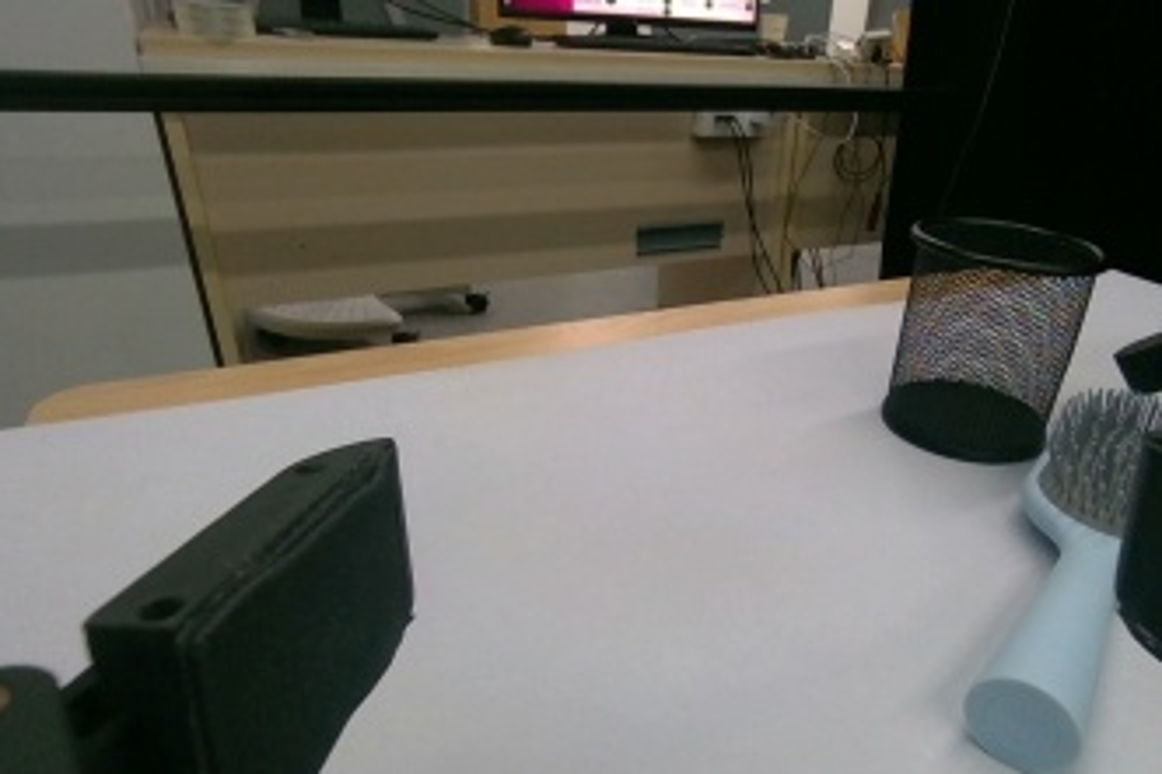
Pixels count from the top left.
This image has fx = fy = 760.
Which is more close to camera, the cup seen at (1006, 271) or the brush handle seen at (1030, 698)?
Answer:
Looks like the brush handle.
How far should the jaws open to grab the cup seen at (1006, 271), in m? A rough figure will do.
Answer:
Something like 0.08 metres.
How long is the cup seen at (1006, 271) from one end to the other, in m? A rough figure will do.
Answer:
Maybe 0.12 metres.
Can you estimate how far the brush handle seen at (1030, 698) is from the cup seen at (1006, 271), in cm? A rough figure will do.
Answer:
Looks like 19 centimetres.
